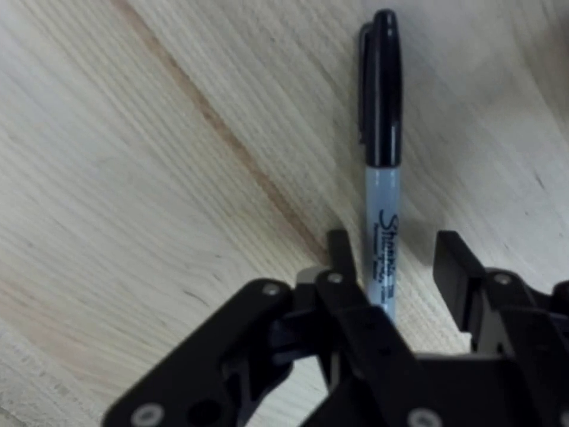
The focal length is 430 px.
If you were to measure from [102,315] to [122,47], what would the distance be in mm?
100

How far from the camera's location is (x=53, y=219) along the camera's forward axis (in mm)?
163

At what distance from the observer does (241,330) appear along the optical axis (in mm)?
103

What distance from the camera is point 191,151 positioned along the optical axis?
15.7 cm

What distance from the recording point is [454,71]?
0.152m

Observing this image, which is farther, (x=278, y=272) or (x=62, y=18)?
(x=278, y=272)

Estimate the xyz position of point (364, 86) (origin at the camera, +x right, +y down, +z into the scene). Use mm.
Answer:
(27, -43, 148)

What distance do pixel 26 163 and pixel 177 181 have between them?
0.050m

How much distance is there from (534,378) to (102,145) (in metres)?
0.144

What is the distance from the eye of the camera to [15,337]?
176mm

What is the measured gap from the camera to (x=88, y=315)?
175mm

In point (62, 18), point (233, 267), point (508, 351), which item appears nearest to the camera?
point (508, 351)

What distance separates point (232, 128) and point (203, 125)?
1.0 cm

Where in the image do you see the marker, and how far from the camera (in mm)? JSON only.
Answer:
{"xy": [383, 119], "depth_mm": 145}

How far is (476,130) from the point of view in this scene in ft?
0.522

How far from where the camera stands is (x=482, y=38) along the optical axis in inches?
5.86

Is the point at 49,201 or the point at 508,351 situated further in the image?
the point at 49,201

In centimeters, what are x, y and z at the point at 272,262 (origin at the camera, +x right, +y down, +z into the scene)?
(-0.4, 1.9, 17.2)
